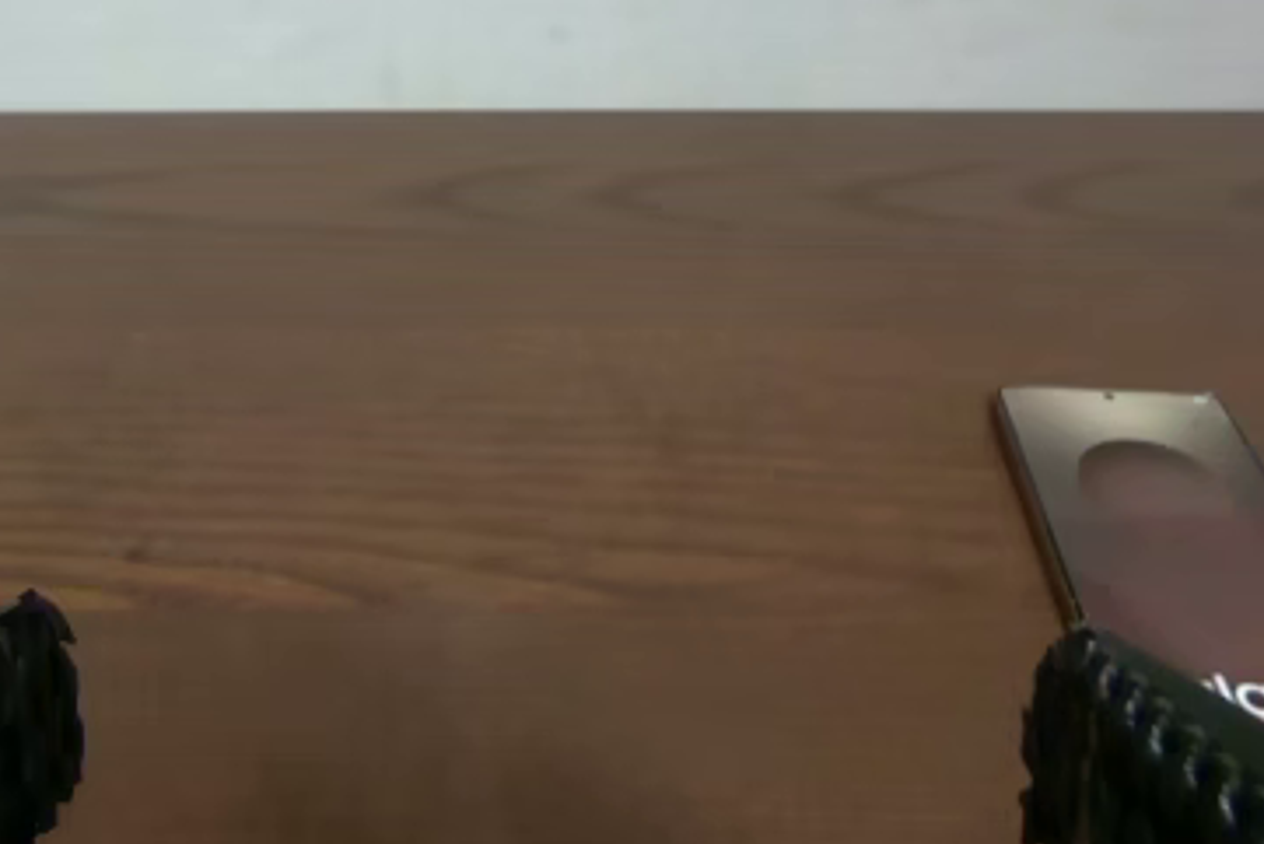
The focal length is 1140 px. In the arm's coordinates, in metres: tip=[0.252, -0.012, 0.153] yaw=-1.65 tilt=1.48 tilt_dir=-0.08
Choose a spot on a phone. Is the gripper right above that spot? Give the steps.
Phone: pixel (1185, 558)
Where the gripper would land: below the picture
Offset right in the picture ≈ 0.184 m
Offset up in the picture ≈ 0.178 m
Picture right, in the arm's axes = (cos(yaw), sin(yaw)) = (cos(-1.65), sin(-1.65)) = (-0.079, -0.997)
Picture up, in the arm's axes = (-sin(yaw), cos(yaw)) = (0.997, -0.079)
Move = offset right × picture right + offset up × picture up = 0.184 × (-0.079, -0.997) + 0.178 × (0.997, -0.079) = (0.163, -0.198) m
Goal = tip + move = (0.252, -0.012) + (0.163, -0.198) = (0.415, -0.210) m
Distance to move = √(0.163² + (-0.198)²) = 0.256 m
Lined up (within 0.02 m)? 0.256 ≥ 0.02, so no
